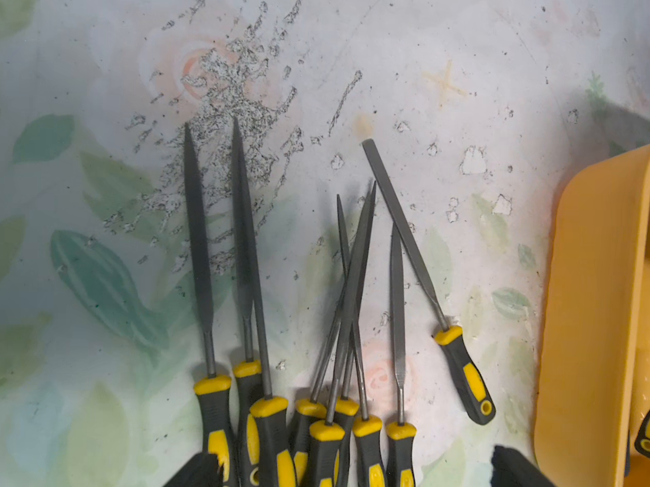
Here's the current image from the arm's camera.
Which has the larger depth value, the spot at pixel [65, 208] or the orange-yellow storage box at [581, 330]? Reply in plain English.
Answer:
Of the spot at pixel [65, 208] and the orange-yellow storage box at [581, 330], the one sitting further away is the orange-yellow storage box at [581, 330].
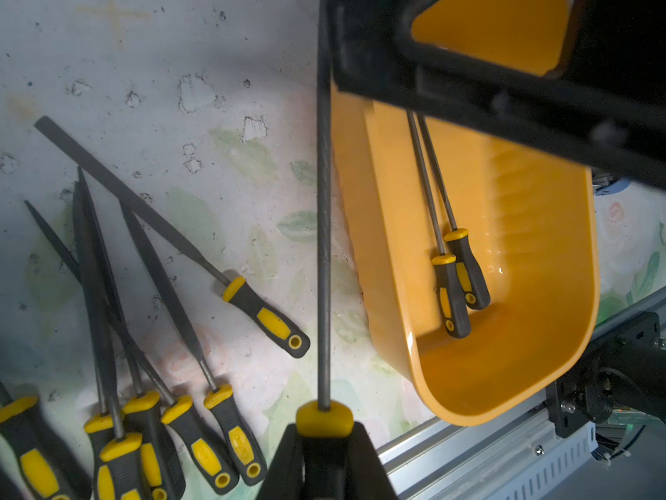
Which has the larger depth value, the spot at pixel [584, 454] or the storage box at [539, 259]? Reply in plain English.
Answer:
Of the spot at pixel [584, 454] and the storage box at [539, 259], the one sitting further away is the spot at pixel [584, 454].
